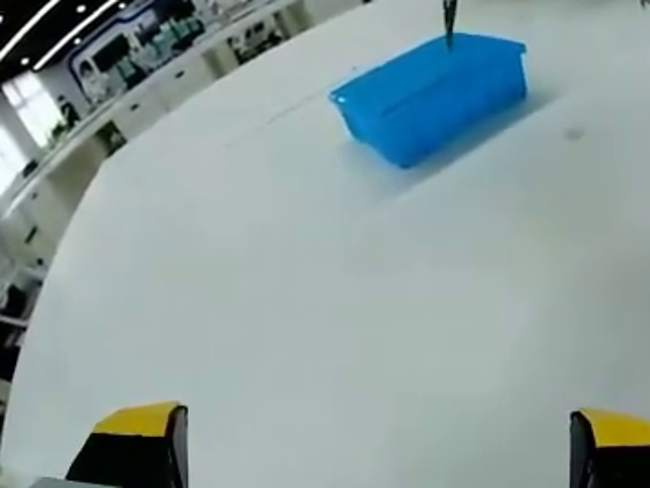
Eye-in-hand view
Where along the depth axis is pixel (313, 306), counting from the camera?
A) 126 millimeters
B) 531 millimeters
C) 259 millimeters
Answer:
C
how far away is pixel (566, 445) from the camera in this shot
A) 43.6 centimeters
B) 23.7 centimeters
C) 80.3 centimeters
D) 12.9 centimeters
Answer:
D
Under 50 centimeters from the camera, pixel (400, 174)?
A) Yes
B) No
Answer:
A
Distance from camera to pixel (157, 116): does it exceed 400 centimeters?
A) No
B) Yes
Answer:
A
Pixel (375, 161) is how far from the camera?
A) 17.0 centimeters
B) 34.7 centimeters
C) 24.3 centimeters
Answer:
B
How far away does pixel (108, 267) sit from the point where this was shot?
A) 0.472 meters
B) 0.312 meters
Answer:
A
